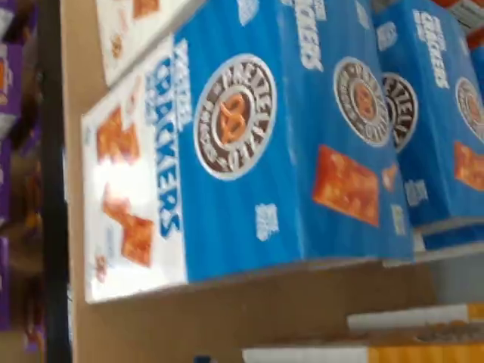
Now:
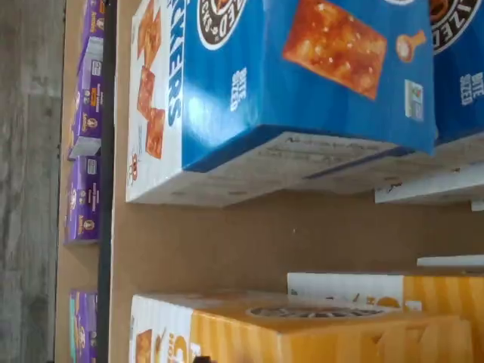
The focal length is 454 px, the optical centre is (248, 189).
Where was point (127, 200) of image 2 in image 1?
[88, 300]
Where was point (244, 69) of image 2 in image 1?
[272, 205]
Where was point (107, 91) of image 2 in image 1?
[50, 186]
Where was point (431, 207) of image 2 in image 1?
[352, 268]
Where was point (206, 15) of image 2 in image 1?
[207, 146]
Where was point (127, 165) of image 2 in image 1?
[85, 263]
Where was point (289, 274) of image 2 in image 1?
[246, 351]
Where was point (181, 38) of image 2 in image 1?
[174, 160]
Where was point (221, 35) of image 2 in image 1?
[233, 168]
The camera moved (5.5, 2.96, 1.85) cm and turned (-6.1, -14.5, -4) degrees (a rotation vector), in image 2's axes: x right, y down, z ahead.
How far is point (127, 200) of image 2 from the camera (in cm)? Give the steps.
Match in image 1: (88, 300)
Lens distortion: small
Corrected for the turn = (88, 300) rotated by (6.1, 14.5, 4) degrees = (206, 238)
Shift in x = 206 − 127 = 79 px
Pixels from centre = 206 − 248 = -42 px
Depth = (focal length × move right − pixels from centre × move ahead) / shift = (454 × 5.5 − (-42) × 1.85) / 79 = (2497 − (-77.7)) / 79 = 2574.7 / 79 = 32.6 cm
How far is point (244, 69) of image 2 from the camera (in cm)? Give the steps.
Match in image 1: (272, 205)
Lens distortion: small
Corrected for the turn = (272, 205) rotated by (6.1, 14.5, 4) degrees = (392, 162)
Shift in x = 392 − 244 = 148 px
Pixels from centre = 392 − 248 = 144 px
Depth = (focal length × move right − pixels from centre × move ahead) / shift = (454 × 5.5 − 144 × 1.85) / 148 = (2497 − 266.4) / 148 = 2230.6 / 148 = 15.1 cm
